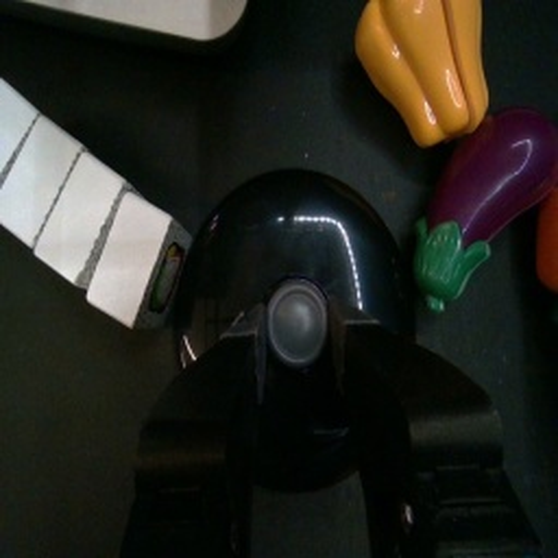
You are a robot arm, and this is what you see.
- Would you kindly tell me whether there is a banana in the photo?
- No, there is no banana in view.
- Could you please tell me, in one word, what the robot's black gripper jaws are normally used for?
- Grasping
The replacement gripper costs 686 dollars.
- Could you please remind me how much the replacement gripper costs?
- It costs 686 dollars.
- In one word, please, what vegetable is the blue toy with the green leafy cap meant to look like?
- Eggplant (it's purple, not blue)
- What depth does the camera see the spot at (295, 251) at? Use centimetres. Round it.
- Somewhere near 15 cm.
